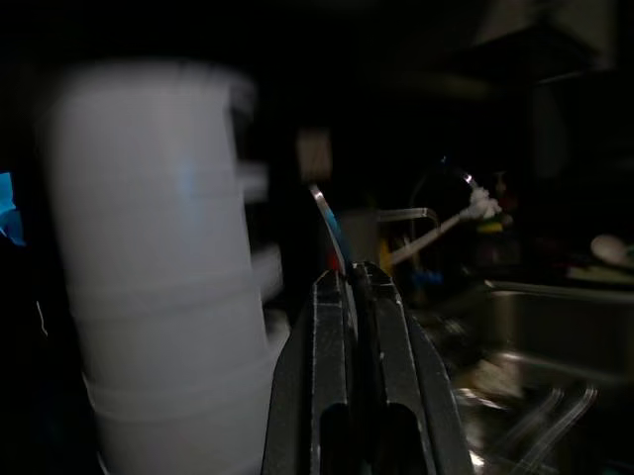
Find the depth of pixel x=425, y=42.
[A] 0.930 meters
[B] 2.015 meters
A

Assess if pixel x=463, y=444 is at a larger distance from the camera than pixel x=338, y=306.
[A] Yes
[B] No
B

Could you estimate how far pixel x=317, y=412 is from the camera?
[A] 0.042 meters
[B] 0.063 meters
B

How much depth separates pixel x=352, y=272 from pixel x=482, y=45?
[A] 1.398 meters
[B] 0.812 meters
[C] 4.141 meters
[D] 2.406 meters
B

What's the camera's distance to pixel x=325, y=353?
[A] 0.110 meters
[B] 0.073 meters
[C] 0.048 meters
B

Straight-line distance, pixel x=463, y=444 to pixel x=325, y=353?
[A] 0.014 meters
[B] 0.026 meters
B

